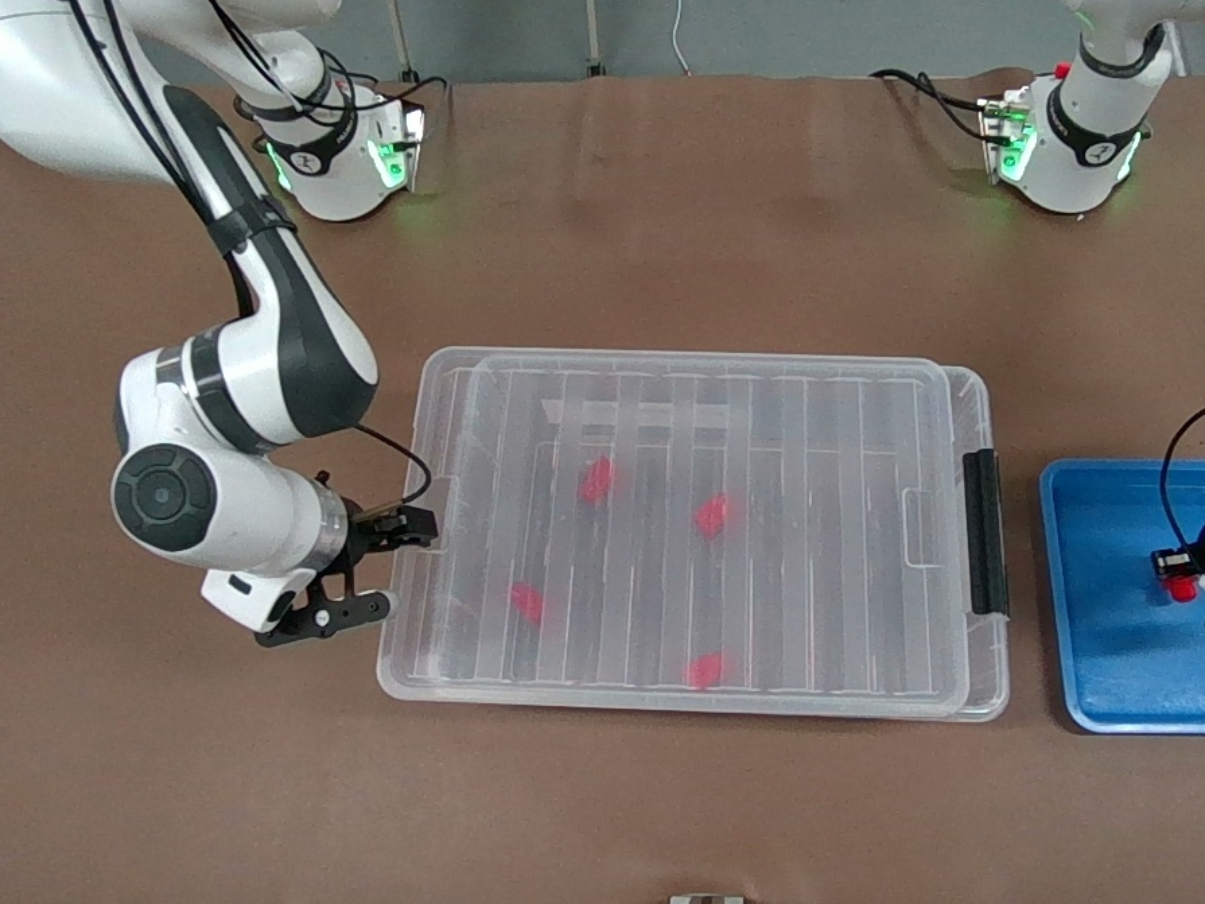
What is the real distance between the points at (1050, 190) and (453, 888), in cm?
119.0
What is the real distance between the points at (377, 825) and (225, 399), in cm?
59.6
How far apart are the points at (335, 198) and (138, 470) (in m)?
0.808
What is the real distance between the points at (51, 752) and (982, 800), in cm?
108.1
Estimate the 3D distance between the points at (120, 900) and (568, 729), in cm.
52.0
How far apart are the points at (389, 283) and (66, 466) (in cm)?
48.3
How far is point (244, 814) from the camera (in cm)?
101.5
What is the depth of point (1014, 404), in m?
1.182
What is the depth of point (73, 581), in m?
1.117
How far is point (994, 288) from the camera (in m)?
1.241
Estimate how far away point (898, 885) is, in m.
0.976
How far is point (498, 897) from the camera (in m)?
0.981
